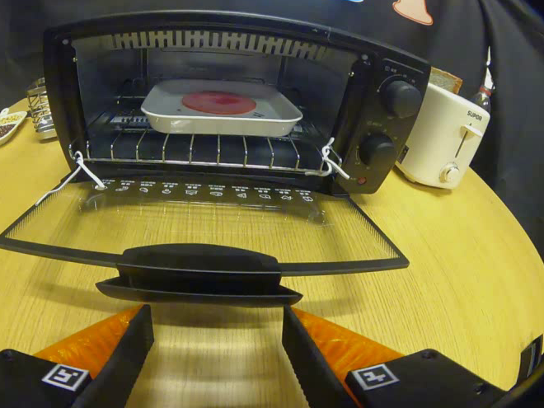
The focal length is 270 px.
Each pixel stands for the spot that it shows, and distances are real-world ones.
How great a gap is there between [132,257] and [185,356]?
0.09 metres

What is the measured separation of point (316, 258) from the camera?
227 millimetres

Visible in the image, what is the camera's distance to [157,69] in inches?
14.04

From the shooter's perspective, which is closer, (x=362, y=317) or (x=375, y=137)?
(x=362, y=317)

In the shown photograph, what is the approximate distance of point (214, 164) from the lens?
0.755 ft

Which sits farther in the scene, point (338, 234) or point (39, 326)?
point (338, 234)

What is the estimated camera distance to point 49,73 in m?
0.14

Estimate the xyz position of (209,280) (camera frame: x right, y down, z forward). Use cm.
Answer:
(-2.9, 4.3, 12.5)

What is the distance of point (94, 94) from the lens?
20.3 cm

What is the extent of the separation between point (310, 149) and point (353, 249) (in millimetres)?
119

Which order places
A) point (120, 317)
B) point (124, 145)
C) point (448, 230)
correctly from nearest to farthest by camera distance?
1. point (120, 317)
2. point (124, 145)
3. point (448, 230)

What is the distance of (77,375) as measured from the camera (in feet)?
0.17

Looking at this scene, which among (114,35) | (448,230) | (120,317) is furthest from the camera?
(448,230)

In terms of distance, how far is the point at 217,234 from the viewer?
8.85 inches

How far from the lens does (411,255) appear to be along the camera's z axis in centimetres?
25.1

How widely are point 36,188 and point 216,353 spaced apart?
0.908 ft

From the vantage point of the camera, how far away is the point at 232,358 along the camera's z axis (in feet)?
0.48

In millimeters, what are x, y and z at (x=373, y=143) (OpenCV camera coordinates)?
(101, -67, 246)

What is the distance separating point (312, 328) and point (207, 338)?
77 millimetres

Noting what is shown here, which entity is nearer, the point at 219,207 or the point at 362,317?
the point at 362,317

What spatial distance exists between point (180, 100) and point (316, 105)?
0.506ft

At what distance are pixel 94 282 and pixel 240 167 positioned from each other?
0.17 metres

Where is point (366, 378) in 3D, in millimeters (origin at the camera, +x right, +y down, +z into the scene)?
(35, 65, 68)
